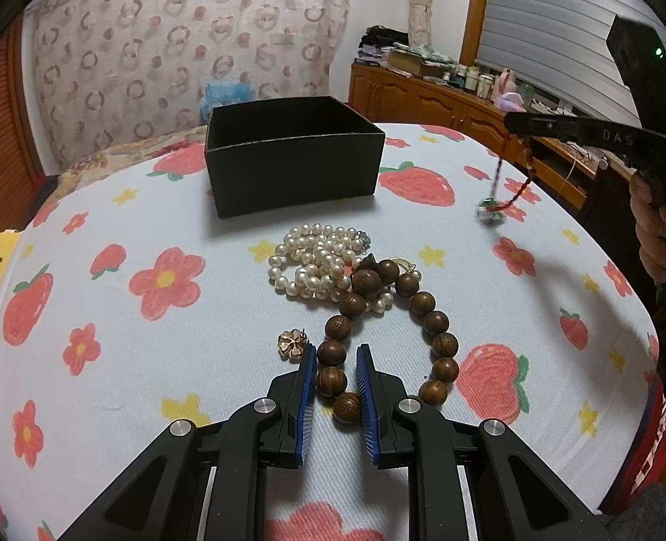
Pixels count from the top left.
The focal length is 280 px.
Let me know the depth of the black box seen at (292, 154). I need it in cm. 17.5
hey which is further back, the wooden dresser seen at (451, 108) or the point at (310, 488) wooden dresser seen at (451, 108)
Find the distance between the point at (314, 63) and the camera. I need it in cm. 166.0
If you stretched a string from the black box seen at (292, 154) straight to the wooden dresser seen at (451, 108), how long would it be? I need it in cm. 148.2
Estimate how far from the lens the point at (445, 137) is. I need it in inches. 14.5
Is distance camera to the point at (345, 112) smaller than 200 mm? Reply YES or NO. NO
